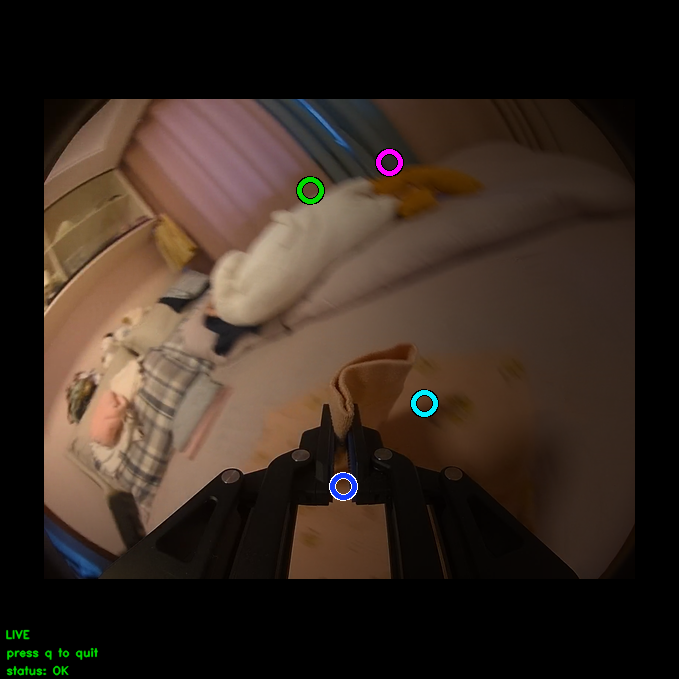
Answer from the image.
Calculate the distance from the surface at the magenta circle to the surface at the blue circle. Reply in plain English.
Straight-line distance, the surface at the magenta circle to the surface at the blue circle: 117.2 cm.
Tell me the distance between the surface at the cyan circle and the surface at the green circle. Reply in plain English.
The actual distance between the surface at the cyan circle and the surface at the green circle is close to 113.8 cm.
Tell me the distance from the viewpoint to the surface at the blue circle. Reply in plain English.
The depth of the surface at the blue circle is 20.9 cm.
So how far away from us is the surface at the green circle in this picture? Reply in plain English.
The distance between the lens and the surface at the green circle is 92.0 cm.
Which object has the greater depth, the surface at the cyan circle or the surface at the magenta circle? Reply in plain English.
Between the surface at the cyan circle and the surface at the magenta circle, the one lying at greater depth is the surface at the magenta circle.
